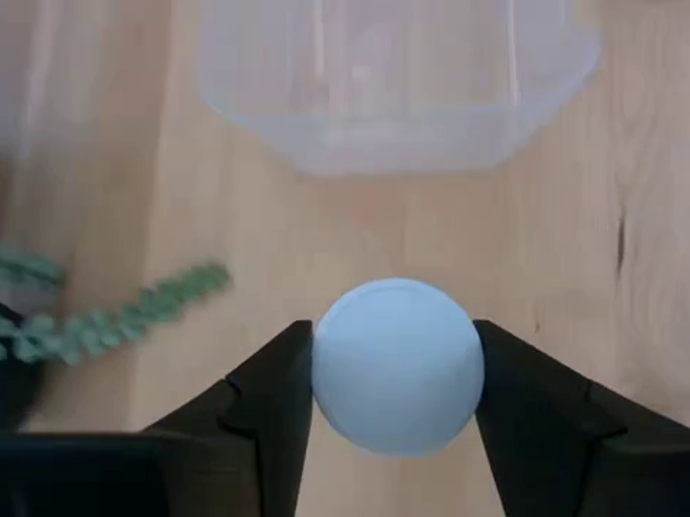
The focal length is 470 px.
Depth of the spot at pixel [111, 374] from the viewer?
24.4 centimeters
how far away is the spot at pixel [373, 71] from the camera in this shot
25.7 centimeters
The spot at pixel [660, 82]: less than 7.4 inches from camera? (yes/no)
No
